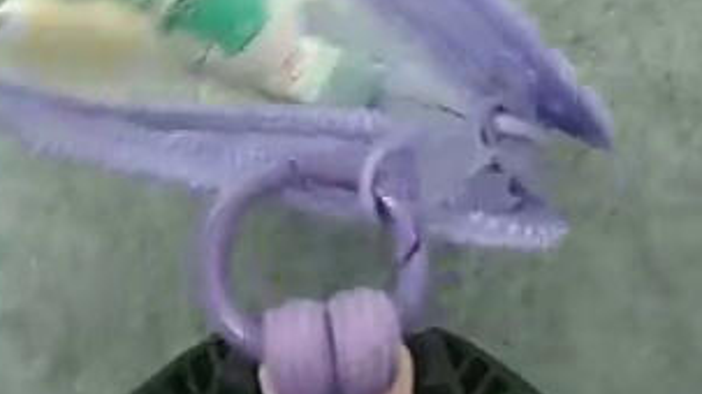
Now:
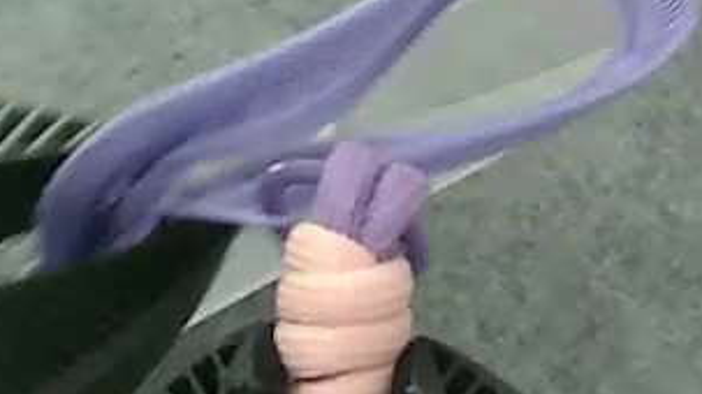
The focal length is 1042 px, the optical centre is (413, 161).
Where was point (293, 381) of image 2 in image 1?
moved
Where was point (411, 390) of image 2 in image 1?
on the gripper
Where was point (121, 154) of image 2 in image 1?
moved
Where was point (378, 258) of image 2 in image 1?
moved
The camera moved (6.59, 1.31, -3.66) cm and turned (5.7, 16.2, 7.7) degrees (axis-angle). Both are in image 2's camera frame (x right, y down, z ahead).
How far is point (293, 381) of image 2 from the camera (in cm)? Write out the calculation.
In image 1: it moved, so can't triangulate
Estimated depth ≈ 11.6 cm
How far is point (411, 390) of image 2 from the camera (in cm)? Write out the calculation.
In image 1: it moves with the camera, so can't triangulate
Estimated depth ≈ 11.7 cm
